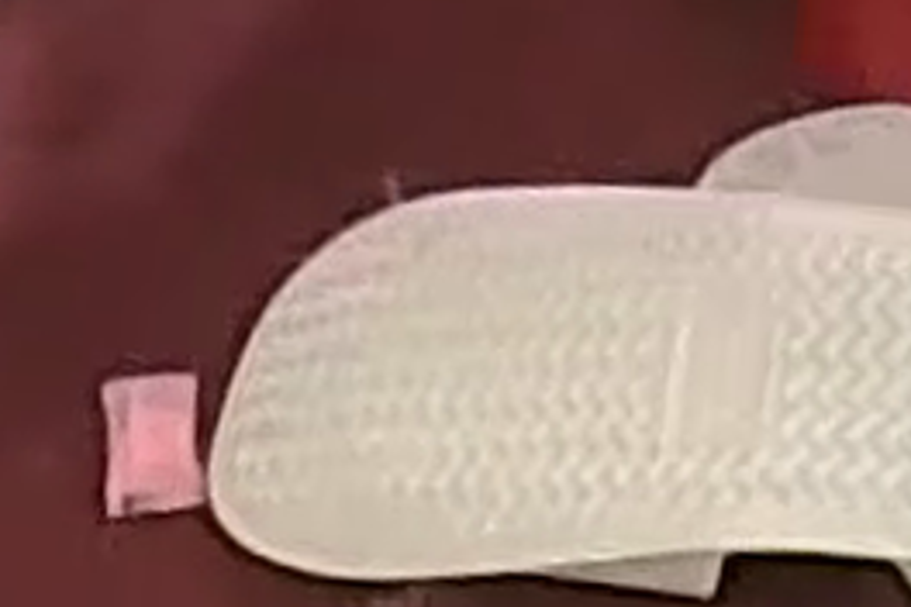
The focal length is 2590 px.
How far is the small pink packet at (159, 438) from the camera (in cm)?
68.4
